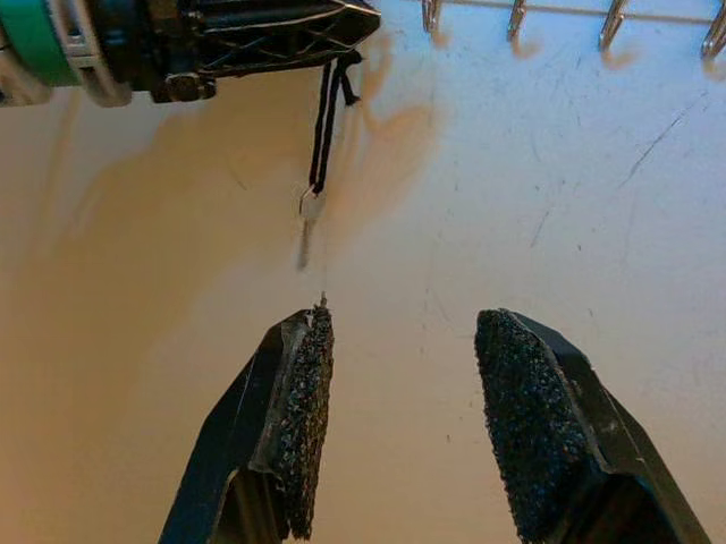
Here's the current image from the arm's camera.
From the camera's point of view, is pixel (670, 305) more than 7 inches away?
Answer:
yes
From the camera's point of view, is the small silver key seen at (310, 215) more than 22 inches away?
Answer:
no
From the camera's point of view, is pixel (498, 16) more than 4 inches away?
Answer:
yes
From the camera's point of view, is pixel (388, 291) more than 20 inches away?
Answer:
no
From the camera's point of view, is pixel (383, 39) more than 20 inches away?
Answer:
no
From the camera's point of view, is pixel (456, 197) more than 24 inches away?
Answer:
no
